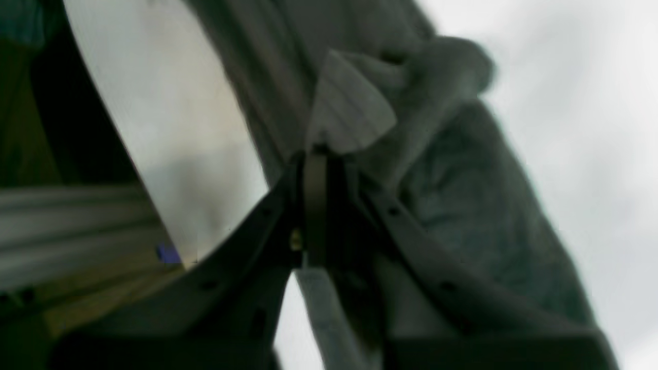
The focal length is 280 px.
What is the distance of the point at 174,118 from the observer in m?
0.26

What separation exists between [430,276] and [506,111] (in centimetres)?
14.8

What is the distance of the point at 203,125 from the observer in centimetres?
25.2

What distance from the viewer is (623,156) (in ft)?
0.51

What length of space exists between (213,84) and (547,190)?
10.24 inches

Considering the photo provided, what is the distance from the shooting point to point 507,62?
6.53 inches

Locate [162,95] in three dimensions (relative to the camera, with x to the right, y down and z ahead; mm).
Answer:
(-157, -84, 263)

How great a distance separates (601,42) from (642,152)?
65 millimetres

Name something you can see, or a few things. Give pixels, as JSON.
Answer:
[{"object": "pale horizontal band", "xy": [67, 232]}]

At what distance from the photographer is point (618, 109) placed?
155 millimetres

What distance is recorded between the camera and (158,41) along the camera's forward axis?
0.26 metres

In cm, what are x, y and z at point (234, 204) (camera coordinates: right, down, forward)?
(-8.4, 1.7, 24.9)

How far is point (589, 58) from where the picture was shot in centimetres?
15.6

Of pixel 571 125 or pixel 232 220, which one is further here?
pixel 232 220

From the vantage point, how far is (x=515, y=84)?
6.51 inches

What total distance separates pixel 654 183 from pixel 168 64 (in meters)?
0.36

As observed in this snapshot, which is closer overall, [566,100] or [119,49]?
[566,100]
